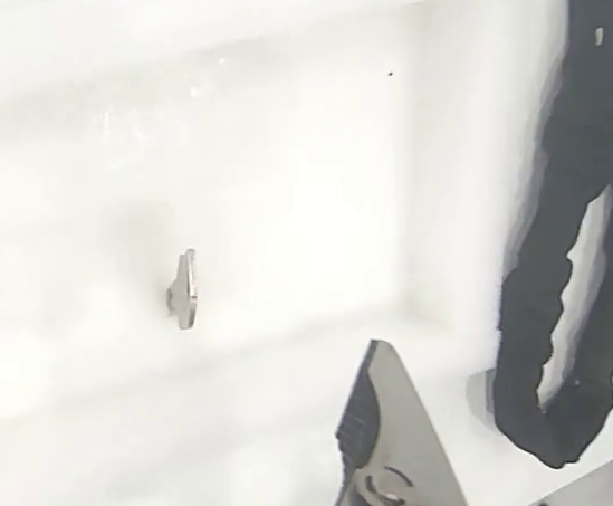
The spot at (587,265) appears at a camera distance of 32.8cm.
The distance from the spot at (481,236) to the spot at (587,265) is 12.8cm.
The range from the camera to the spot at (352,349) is 22.4cm.
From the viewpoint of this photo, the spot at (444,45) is 20.9cm away.
